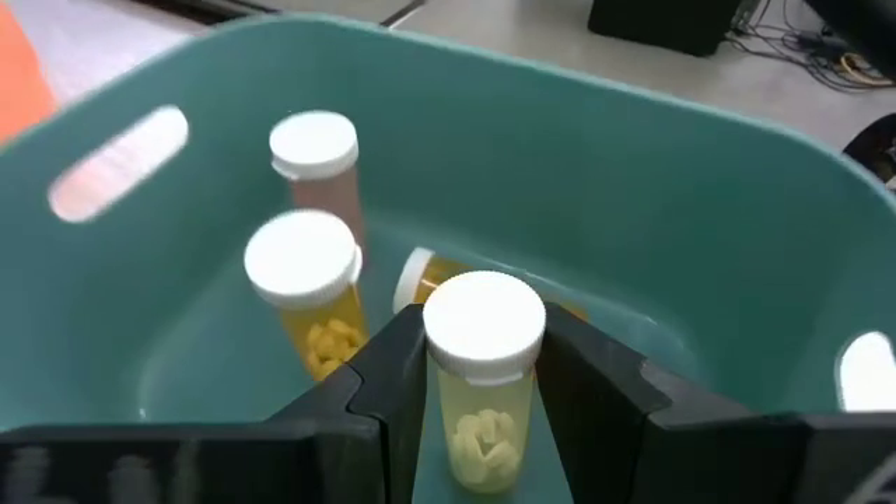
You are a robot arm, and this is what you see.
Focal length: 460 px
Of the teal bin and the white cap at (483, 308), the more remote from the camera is the teal bin.
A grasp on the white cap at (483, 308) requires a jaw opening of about 2.3 cm.
